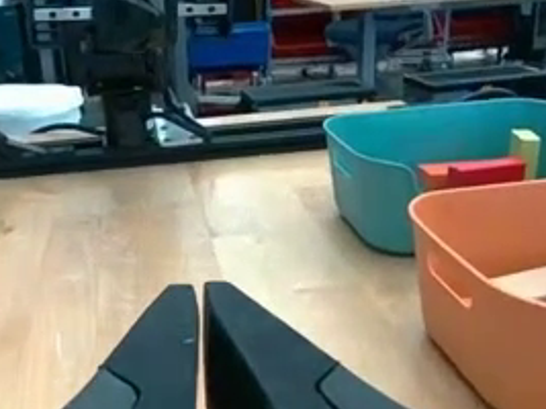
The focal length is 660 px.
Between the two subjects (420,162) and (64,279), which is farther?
(420,162)

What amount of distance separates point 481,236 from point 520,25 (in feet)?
13.618

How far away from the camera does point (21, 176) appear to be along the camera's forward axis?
0.715 meters

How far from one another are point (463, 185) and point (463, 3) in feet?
9.796

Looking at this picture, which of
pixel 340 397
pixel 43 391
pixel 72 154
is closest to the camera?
pixel 340 397

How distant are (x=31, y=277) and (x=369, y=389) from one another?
1.531ft

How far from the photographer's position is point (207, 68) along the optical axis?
3.644 meters

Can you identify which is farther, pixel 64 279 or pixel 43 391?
pixel 64 279

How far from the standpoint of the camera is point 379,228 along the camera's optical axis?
530 millimetres

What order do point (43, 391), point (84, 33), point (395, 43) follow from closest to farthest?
point (43, 391), point (84, 33), point (395, 43)

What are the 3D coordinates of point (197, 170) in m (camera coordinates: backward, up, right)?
(-0.725, 0.037, -0.085)

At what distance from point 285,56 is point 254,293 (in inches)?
145.69

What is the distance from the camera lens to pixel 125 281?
0.493 meters

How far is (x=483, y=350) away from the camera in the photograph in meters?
0.359

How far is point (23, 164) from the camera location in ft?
2.337

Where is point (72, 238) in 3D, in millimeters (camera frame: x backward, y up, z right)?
(-563, -30, -177)

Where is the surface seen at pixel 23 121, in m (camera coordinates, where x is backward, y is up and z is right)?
(-2.073, 0.274, -0.822)

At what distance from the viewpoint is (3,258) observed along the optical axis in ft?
1.716

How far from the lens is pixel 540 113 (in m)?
0.635

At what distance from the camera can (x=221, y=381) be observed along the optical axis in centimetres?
8.5

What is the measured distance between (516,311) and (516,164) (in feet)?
0.925

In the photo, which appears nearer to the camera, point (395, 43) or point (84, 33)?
point (84, 33)

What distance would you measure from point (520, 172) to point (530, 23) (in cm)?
396.8
